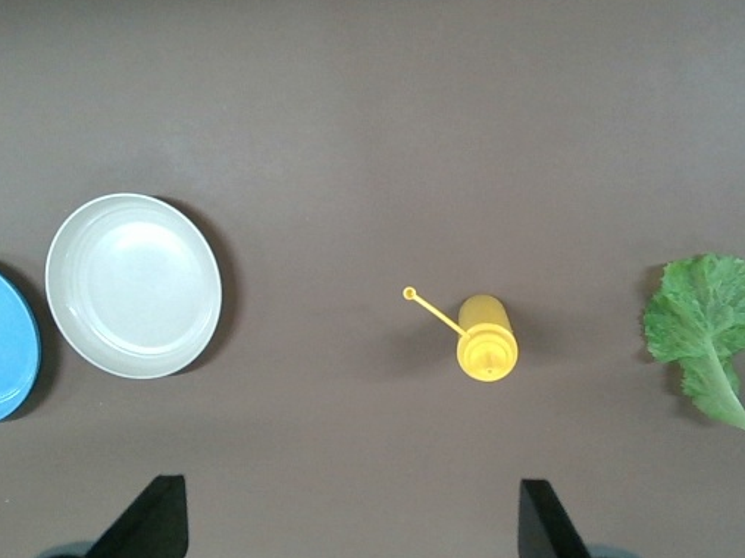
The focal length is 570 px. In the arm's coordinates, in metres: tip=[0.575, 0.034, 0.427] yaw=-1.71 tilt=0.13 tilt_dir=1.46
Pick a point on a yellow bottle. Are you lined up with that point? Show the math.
Yellow bottle: pixel (488, 338)
Where the gripper would land: (435, 294)
Error right in the image: about 0.048 m
Error up in the image: about -0.014 m
Image right, in the arm's axes = (cos(yaw), sin(yaw)) = (cos(-1.71), sin(-1.71)) = (-0.139, -0.990)
Image up, in the arm's axes = (-sin(yaw), cos(yaw)) = (0.990, -0.139)
Move = error right * image right + error up * image up = 0.048 * (-0.139, -0.990) + (-0.014) * (0.990, -0.139) = (-0.021, -0.046) m
New position = tip + move = (0.575, 0.034) + (-0.021, -0.046) = (0.554, -0.012) m
Length of the move = sqrt((-0.021)^2 + (-0.046)^2) = 0.051 m
Lined up (within 0.02 m)? 0.051 >= 0.02, so no
